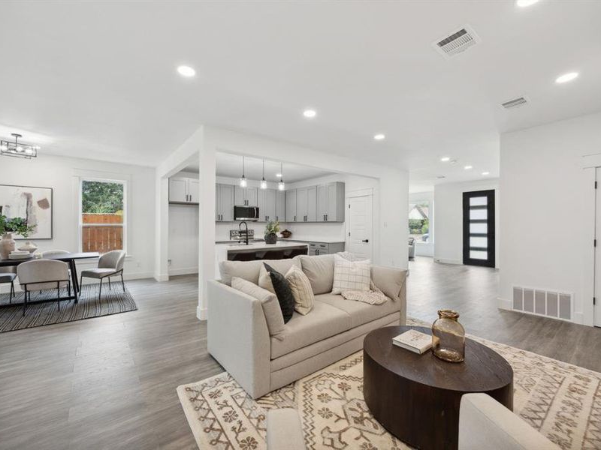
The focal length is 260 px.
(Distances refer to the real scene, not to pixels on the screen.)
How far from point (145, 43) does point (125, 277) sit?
5619 mm

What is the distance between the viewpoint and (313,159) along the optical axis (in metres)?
5.06

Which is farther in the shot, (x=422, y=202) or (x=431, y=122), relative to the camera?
(x=422, y=202)

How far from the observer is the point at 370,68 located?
2467 millimetres

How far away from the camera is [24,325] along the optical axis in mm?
3275

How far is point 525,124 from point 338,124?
2.69m

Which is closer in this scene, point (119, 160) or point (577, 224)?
point (577, 224)

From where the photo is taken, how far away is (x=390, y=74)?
2.57 metres

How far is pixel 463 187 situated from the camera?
29.3 ft

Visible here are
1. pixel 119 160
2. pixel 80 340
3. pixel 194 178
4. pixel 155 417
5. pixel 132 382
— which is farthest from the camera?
pixel 194 178

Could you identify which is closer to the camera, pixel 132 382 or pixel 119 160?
pixel 132 382

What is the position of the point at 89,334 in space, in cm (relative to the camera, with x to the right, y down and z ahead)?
(-255, 132, 308)

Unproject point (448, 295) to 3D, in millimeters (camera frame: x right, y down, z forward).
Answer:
(2753, 1321, 4965)

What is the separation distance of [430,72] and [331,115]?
1.28 m

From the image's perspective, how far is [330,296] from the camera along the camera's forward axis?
9.80ft

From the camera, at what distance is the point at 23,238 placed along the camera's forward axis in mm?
4959

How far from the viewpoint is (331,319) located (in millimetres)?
2355

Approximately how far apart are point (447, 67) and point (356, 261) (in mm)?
2172

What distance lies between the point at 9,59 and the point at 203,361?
3.22 metres

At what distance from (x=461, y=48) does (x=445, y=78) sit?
1.51 feet

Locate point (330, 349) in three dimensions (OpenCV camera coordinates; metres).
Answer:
(0.27, 1.12, 2.37)

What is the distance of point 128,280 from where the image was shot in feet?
19.9

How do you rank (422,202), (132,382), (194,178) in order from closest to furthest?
(132,382) < (194,178) < (422,202)
